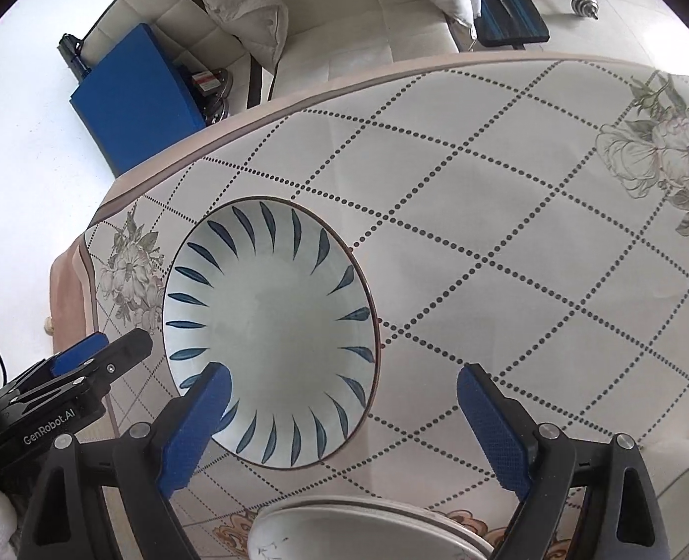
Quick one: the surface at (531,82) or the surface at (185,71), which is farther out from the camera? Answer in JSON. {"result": "surface at (185,71)"}
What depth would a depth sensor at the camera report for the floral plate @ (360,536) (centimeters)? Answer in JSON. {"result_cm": 13.4}
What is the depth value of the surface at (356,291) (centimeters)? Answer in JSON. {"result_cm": 18.3}
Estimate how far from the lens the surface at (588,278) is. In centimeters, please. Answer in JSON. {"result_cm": 13.3}
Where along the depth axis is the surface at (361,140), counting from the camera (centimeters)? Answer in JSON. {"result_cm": 18.6}
